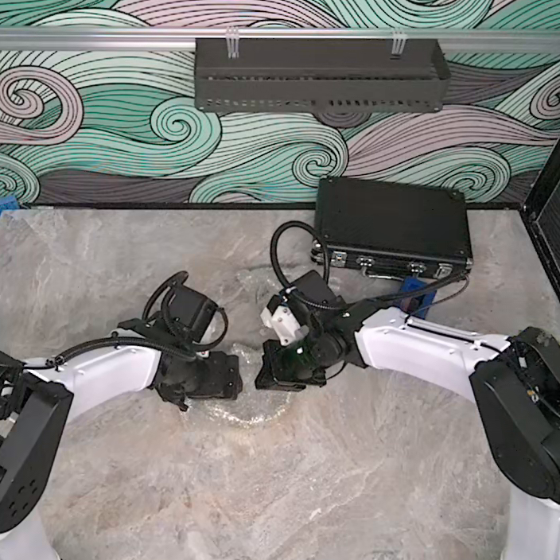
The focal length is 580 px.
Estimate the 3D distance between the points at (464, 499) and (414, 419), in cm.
13.4
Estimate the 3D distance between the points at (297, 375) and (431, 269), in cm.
40.2
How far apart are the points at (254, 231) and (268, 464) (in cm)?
48.2
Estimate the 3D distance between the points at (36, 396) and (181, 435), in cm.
46.7
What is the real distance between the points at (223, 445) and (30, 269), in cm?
52.5
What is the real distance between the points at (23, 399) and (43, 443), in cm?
5.9
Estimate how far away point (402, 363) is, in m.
0.64
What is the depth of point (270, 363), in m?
0.82
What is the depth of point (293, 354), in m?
0.82
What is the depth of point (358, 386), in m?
0.97
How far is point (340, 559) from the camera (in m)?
0.80
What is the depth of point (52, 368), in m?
0.54
